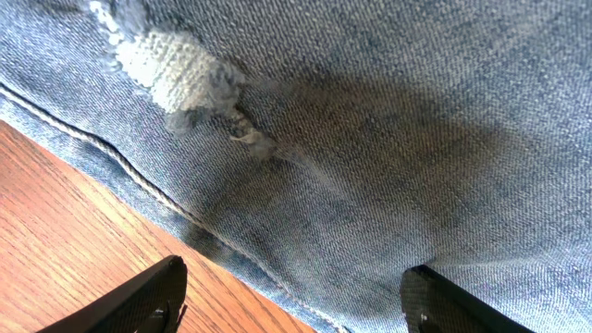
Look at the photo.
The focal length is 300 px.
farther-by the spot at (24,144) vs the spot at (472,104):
3.1 centimetres
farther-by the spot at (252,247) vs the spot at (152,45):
2.9 centimetres
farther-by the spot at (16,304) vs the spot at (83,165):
6.2 centimetres
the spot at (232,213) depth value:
9.0 centimetres
